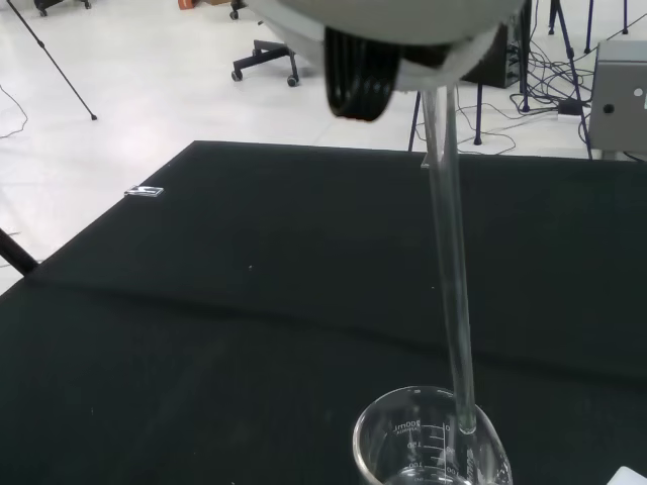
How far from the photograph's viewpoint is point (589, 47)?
3.172 metres

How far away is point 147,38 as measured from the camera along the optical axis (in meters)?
4.390

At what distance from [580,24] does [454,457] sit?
11.984 ft

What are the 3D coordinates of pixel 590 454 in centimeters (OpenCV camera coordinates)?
(16.5, 13.2, 38.8)

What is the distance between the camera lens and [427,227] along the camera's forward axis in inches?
24.64

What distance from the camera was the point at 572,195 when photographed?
64.6 cm

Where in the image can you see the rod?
(452, 274)

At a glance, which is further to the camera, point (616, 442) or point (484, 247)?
point (484, 247)

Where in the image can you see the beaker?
(430, 445)

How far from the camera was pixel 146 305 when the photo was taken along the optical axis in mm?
570

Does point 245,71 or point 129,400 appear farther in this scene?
point 245,71

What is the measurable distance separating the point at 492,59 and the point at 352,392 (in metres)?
2.702

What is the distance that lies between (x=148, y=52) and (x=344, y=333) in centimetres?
403.1

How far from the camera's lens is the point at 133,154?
2.769 meters

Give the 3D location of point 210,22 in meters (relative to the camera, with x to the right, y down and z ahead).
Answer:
(-0.852, -1.630, 4.580)

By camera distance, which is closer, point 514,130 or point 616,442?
point 616,442

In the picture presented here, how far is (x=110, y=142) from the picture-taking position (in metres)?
2.898

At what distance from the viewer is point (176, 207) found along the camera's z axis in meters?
0.724

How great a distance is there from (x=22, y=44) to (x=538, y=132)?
3902 mm
